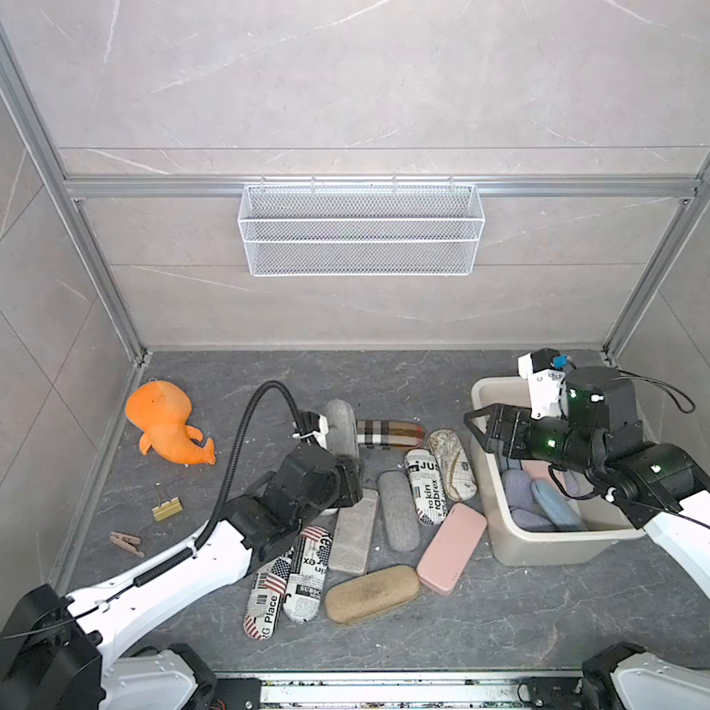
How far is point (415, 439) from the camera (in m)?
1.036
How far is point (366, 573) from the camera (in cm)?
86.5
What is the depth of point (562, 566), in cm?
89.0
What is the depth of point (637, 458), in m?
0.515
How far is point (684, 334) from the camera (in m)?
1.025
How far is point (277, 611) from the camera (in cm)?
80.9
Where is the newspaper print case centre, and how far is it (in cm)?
(432, 504), 93.3 cm
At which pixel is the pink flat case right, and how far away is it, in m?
(456, 538), 0.902 m
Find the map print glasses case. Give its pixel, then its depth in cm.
(458, 476), 97.0 cm
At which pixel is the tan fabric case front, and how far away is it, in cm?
(344, 599), 82.5 cm
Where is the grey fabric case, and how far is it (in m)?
(401, 524), 0.904 m
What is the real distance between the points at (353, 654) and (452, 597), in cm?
19.2
